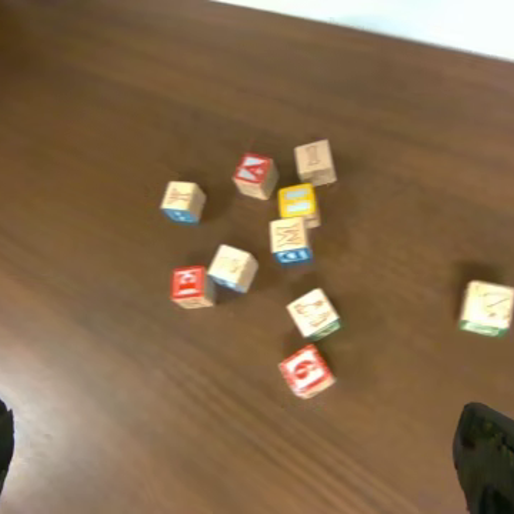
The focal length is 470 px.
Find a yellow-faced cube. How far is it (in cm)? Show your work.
Location: (297, 194)
Edge pixels: (281, 210), (316, 204)
Size in pixels = sqrt((316 - 281)^2 + (210 - 204)^2) = 36 px
Real size ≈ 3.1 cm
Depth = focal length * real size / size in pixels = 470 * 3.1 / 36 = 40.5 cm
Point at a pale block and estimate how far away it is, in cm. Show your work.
Location: (313, 154)
Edge pixels: (311, 143), (319, 184)
Size in pixels = sqrt((319 - 311)^2 + (184 - 143)^2) = 42 px
Real size ≈ 3.8 cm
Depth = focal length * real size / size in pixels = 470 * 3.8 / 42 = 42.5 cm
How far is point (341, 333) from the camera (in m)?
0.388
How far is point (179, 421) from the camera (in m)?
0.404
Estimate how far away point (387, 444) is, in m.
0.346
